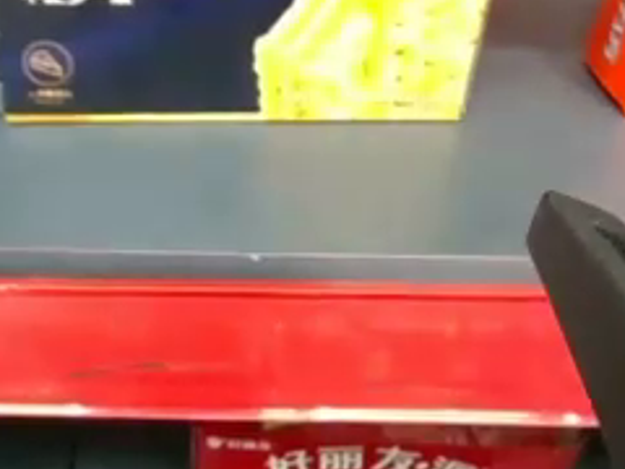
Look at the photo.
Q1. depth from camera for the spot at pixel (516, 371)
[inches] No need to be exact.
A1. around 11 in

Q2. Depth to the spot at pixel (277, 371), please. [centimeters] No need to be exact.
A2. around 27 cm

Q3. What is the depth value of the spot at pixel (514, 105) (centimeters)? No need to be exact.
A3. around 35 cm

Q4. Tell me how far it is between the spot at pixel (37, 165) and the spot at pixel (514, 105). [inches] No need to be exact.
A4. around 7 in

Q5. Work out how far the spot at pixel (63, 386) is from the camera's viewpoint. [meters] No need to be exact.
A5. around 0.26 m

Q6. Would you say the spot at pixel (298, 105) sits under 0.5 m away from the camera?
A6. yes

